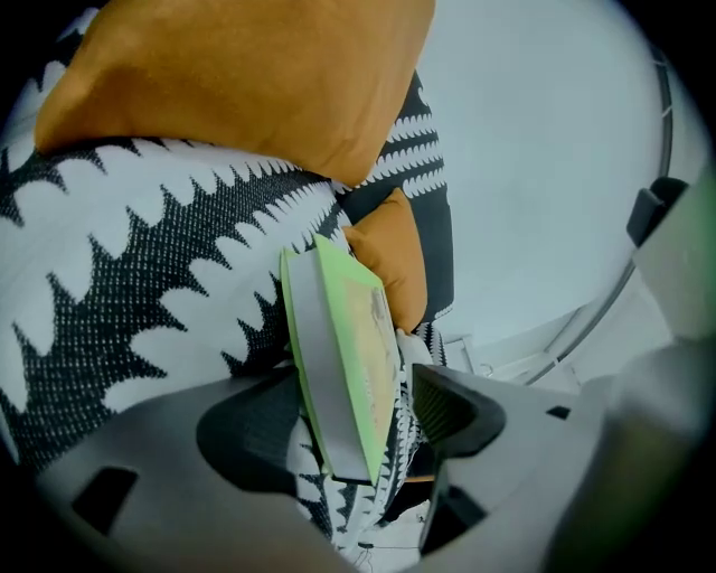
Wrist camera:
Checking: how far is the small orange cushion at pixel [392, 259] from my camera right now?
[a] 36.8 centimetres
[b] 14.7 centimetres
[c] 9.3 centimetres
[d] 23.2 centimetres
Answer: a
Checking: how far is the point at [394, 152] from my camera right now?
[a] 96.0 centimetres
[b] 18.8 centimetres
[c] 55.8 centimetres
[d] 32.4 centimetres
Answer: d
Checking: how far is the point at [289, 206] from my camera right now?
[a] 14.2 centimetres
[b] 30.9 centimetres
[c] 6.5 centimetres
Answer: a
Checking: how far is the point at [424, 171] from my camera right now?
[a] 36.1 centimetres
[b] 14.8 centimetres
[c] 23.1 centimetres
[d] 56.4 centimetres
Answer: a
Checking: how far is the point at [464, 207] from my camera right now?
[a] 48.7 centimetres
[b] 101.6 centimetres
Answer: a
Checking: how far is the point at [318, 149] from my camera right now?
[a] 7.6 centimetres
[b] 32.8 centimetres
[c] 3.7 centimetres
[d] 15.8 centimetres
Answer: d
